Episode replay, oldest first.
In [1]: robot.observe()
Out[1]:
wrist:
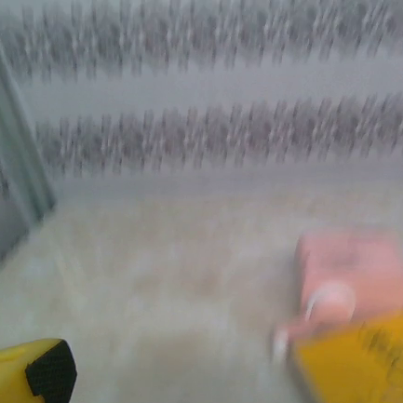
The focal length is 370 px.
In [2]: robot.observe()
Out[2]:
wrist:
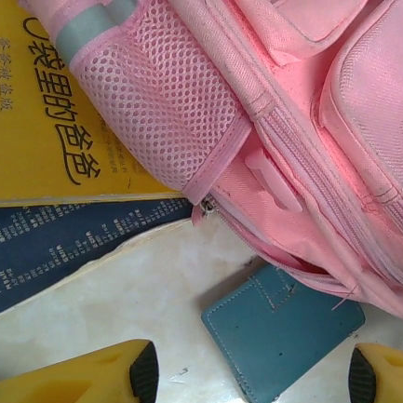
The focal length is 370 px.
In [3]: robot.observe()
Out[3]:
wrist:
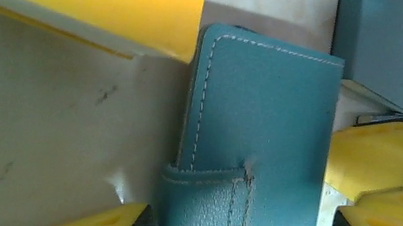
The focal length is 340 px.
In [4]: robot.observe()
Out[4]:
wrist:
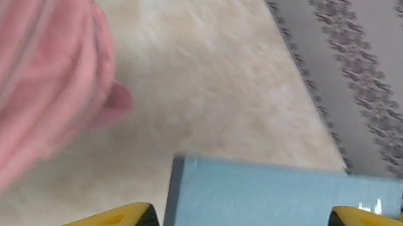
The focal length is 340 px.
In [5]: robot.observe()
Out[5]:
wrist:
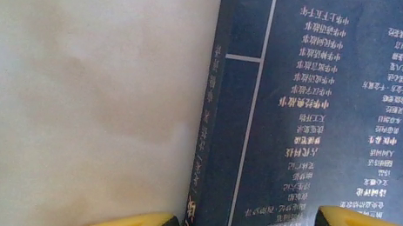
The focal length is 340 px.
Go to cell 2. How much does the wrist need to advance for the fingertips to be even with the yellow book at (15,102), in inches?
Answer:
5.0 inches
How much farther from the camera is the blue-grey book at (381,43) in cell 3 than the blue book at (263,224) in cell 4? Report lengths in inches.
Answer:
1.1 inches
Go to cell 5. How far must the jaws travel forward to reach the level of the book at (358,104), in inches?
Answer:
0.6 inches
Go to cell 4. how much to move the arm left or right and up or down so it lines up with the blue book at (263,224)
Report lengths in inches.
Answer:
Right: 0.3 inches, down: 2.7 inches
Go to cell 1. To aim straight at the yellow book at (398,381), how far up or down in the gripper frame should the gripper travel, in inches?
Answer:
Down: 4.5 inches
